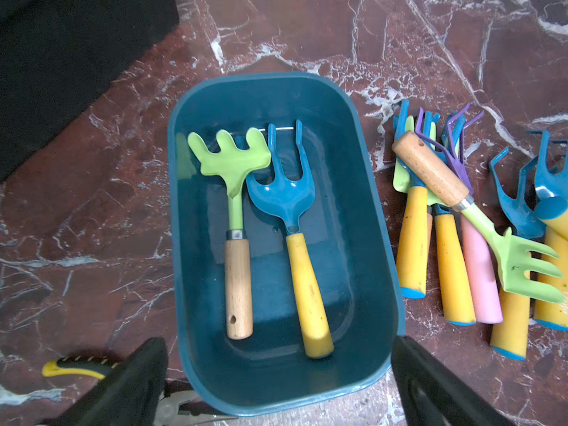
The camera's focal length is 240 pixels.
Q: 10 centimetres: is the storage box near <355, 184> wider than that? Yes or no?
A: yes
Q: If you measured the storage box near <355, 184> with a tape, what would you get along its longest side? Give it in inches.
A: Around 9.6 inches long.
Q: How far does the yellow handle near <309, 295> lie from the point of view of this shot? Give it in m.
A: Around 0.209 metres.
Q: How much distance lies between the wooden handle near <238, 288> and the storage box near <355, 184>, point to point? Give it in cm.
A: They're about 13.7 centimetres apart.
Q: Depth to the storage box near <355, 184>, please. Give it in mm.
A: The camera is 221 millimetres from the storage box near <355, 184>.
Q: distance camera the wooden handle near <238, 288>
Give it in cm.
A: Somewhere near 20.8 centimetres.
